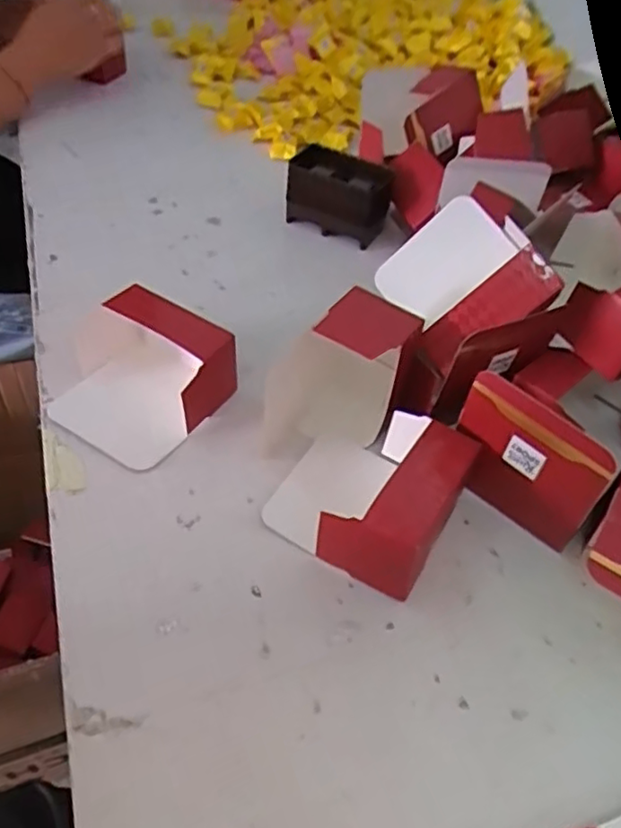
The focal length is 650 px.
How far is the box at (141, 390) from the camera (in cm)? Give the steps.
Endpoints: (192, 311), (103, 454)
Physical size ~ 11.7 cm
Apparent size = sqrt((192 - 103)**2 + (454 - 311)**2) = 168 px
Depth = focal length * physical size / apparent size = 650 * 11.7 / 168 = 45.3 cm
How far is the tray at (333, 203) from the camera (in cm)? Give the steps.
Endpoints: (287, 176), (388, 210)
Physical size ~ 10.3 cm
Apparent size = sqrt((388 - 287)**2 + (210 - 176)**2) = 107 px
Depth = focal length * physical size / apparent size = 650 * 10.3 / 107 = 62.6 cm
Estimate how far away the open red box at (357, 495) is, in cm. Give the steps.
Endpoints: (435, 420), (353, 578)
Physical size ~ 11.1 cm
Apparent size = sqrt((435 - 353)**2 + (578 - 420)**2) = 178 px
Depth = focal length * physical size / apparent size = 650 * 11.1 / 178 = 40.5 cm
